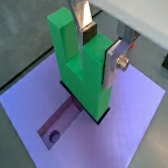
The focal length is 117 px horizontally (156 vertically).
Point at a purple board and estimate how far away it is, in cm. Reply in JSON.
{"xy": [132, 125], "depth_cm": 19.6}
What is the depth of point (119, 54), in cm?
10.8
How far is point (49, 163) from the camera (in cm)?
17.0
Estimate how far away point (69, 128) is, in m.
0.19
